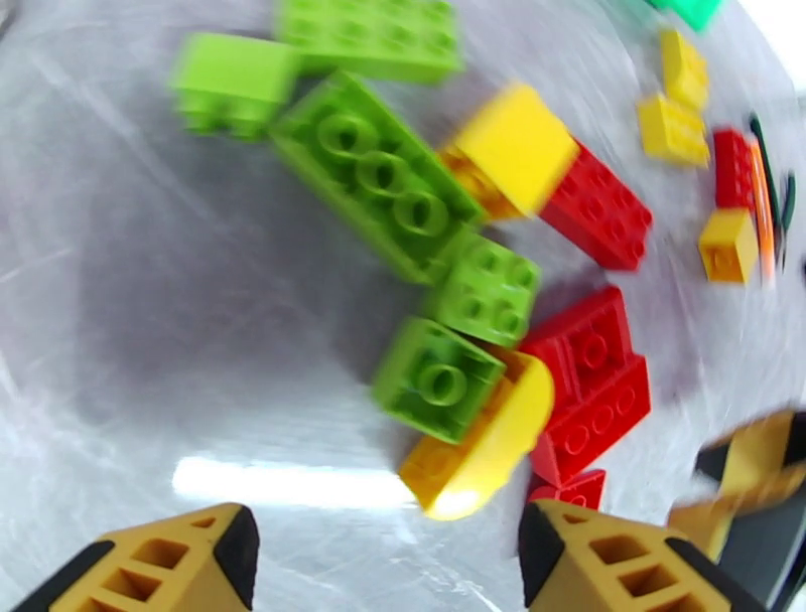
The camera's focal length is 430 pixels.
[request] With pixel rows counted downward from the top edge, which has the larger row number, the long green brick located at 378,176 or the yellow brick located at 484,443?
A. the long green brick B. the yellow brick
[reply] B
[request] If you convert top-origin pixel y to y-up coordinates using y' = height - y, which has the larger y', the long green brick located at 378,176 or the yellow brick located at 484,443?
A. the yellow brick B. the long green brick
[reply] B
